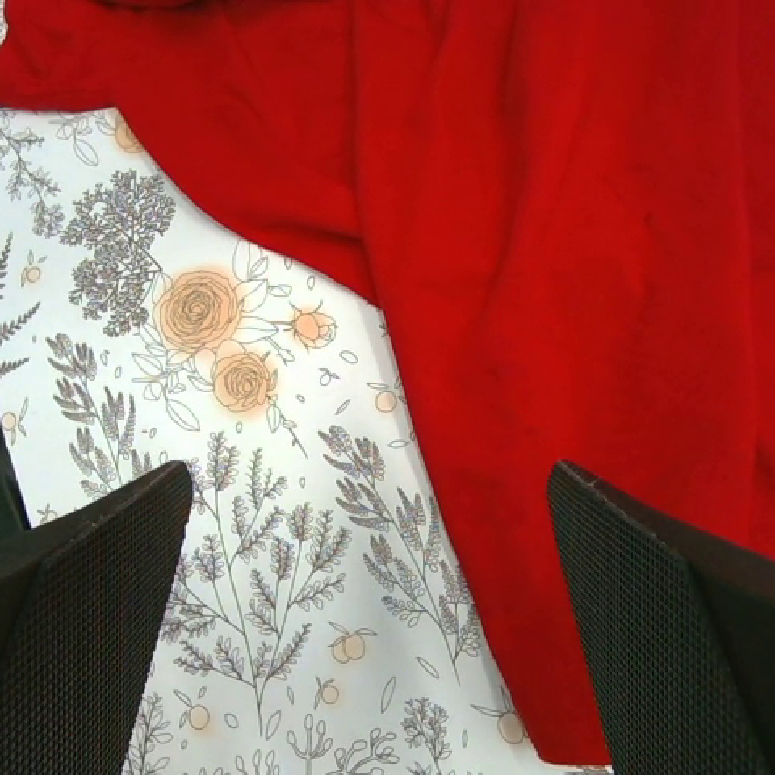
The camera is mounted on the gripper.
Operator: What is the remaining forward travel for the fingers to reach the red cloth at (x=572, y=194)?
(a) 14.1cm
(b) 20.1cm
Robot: (a)
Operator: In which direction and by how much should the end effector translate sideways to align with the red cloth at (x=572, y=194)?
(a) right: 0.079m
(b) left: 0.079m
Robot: (a)
